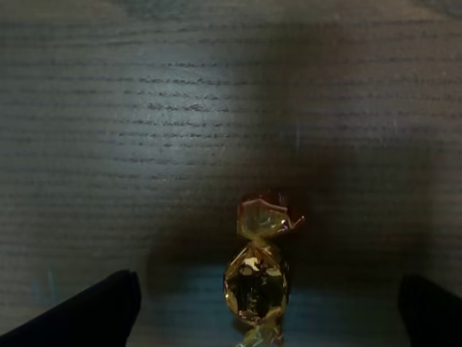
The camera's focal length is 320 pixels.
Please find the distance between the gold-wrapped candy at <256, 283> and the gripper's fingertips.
Around 0.8 cm
